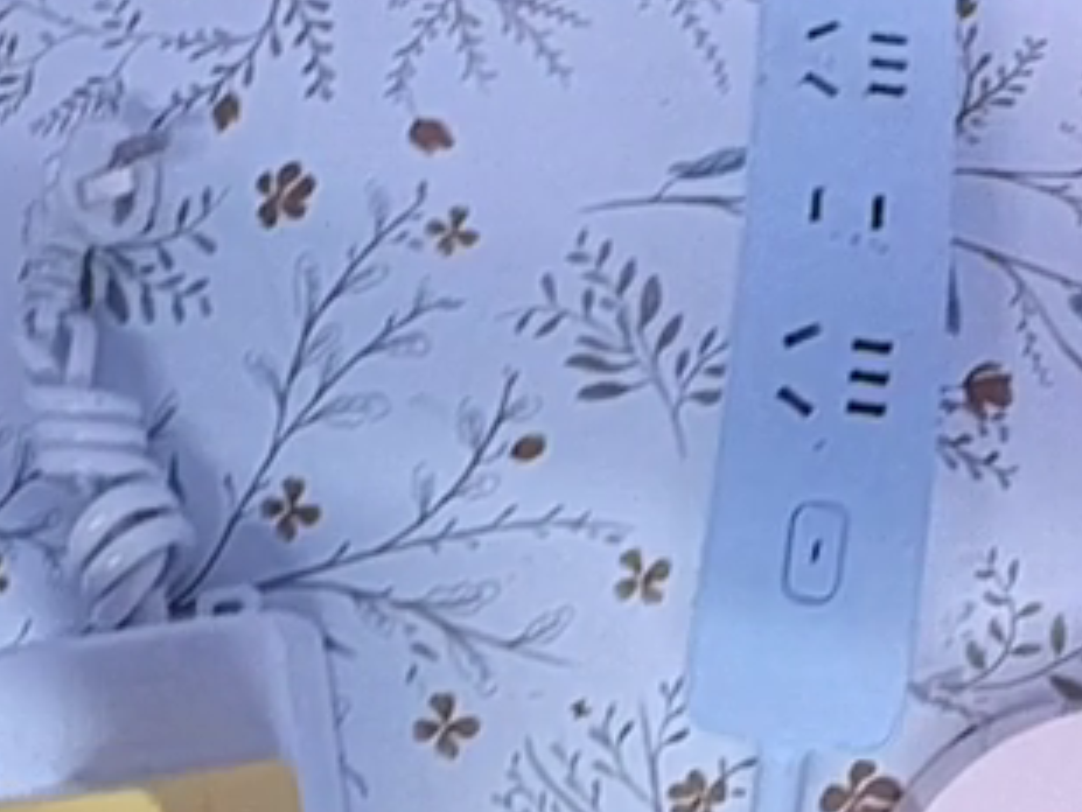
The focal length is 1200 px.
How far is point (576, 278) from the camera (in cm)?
26.8
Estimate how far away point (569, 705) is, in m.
0.260
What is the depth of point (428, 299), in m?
0.275
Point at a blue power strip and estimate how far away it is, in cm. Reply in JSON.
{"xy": [810, 565], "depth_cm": 22.3}
